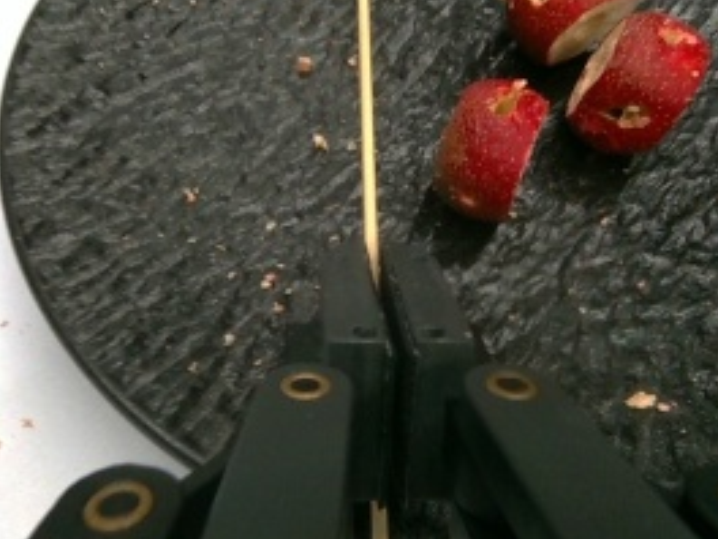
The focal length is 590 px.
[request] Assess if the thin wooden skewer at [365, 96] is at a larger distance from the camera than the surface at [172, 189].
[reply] Yes
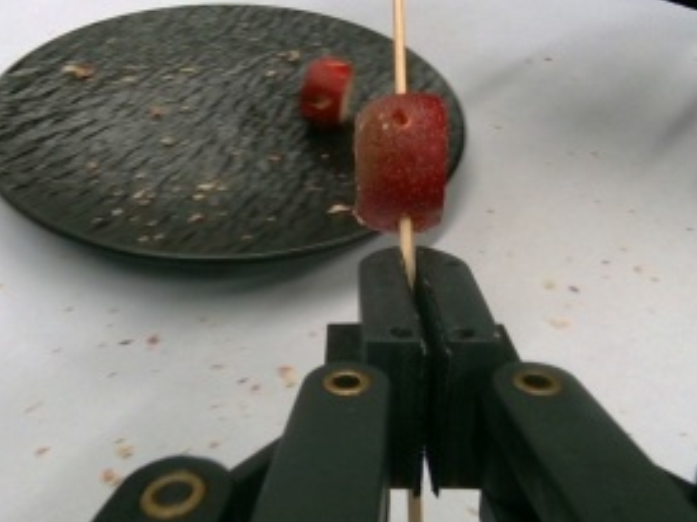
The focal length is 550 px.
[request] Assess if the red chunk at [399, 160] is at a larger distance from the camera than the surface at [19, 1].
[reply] No
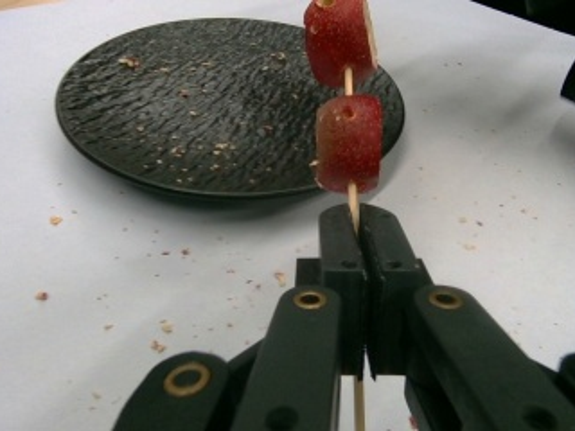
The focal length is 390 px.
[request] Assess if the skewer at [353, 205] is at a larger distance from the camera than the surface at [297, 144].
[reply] No
